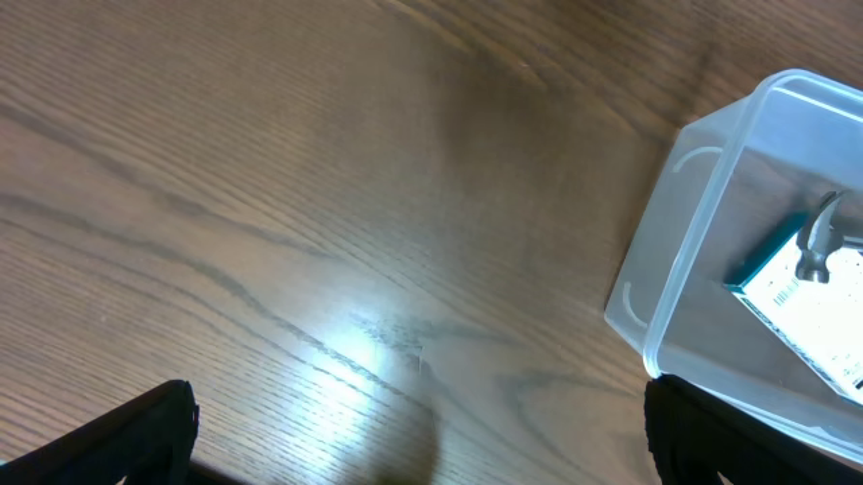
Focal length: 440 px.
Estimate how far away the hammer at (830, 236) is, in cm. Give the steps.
Real span ≈ 6.4 cm
Edges: (828, 282), (832, 192)
Apparent span = √((832 - 828)² + (282 - 192)²) = 90 px
Depth = focal length × real span / apparent span = 440 × 6.4 / 90 = 31.3 cm
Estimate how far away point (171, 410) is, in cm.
8.1
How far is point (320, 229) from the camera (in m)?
0.33
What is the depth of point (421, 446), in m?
0.35
